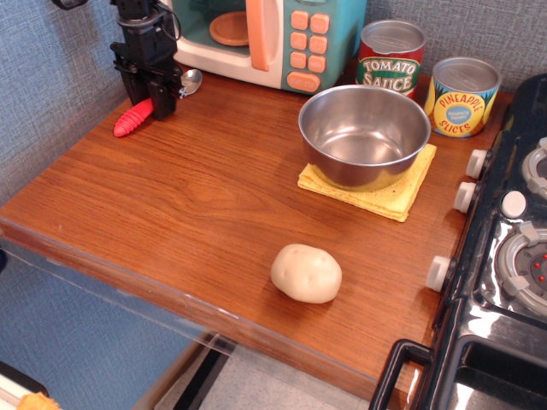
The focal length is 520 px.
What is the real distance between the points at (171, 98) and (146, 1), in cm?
10.5
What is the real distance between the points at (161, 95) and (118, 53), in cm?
7.8
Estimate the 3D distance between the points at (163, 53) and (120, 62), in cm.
6.3
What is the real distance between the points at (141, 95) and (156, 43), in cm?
7.5
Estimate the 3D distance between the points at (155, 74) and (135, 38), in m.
0.047
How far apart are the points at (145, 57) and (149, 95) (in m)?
0.074
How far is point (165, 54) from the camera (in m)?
0.539
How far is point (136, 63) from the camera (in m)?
0.530
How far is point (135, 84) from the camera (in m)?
0.567
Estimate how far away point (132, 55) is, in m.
0.530
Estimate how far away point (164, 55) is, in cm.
53.8
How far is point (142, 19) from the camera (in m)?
0.499
